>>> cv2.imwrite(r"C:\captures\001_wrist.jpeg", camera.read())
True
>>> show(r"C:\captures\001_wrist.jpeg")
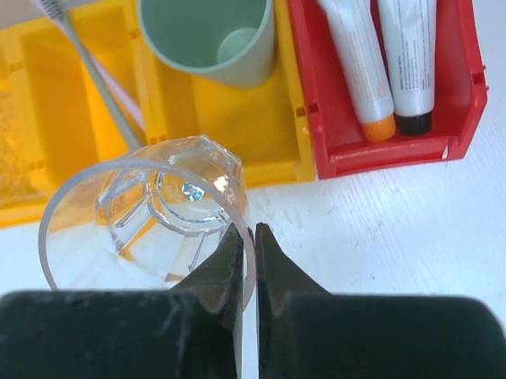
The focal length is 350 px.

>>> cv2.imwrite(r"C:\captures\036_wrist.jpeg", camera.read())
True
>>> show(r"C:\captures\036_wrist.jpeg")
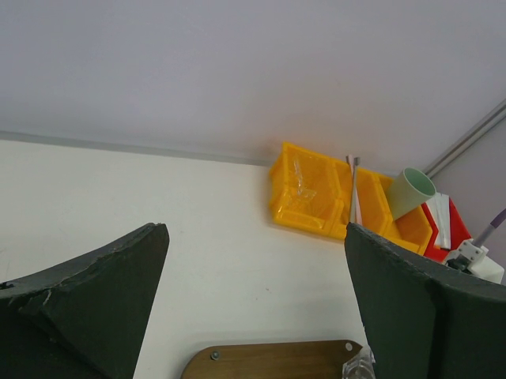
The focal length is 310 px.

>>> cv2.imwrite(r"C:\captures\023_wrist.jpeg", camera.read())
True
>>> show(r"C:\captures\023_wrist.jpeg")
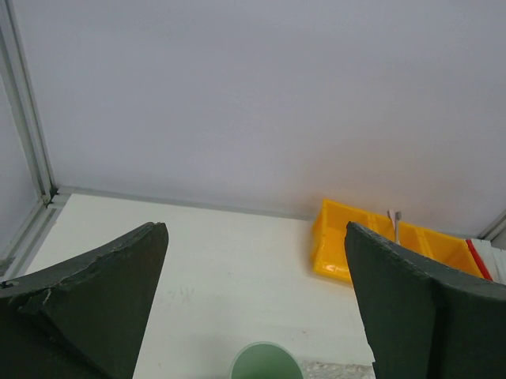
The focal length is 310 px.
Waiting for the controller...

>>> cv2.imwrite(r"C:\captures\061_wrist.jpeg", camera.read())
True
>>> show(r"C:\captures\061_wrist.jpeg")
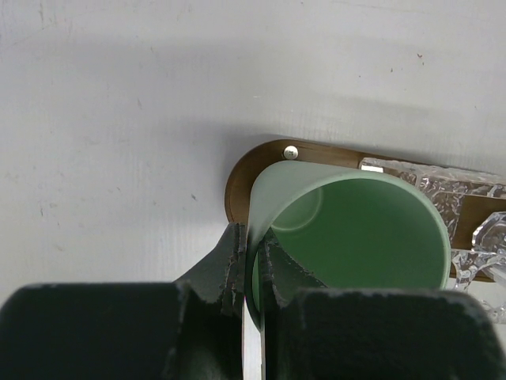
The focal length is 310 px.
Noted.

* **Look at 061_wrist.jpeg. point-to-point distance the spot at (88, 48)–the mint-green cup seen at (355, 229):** 24.6 cm
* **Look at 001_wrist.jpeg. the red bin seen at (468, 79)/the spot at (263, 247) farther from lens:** the red bin seen at (468, 79)
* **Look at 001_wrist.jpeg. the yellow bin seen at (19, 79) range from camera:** 30.3 cm
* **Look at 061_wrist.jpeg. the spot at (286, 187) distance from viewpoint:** 14.0 cm
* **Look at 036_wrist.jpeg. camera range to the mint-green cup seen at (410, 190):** 66.5 cm
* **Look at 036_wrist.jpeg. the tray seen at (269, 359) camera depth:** 42.4 cm
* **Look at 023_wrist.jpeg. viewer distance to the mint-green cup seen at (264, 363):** 37.7 cm
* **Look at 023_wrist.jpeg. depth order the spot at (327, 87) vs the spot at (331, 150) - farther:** the spot at (331, 150)
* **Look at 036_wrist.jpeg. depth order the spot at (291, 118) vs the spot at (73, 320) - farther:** the spot at (291, 118)
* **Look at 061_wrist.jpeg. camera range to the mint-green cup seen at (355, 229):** 19.1 cm
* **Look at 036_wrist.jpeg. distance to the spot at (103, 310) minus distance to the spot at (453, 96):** -62.9 cm
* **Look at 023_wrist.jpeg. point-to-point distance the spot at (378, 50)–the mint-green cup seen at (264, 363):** 54.7 cm
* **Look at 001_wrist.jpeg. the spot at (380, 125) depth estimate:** 29.0 cm
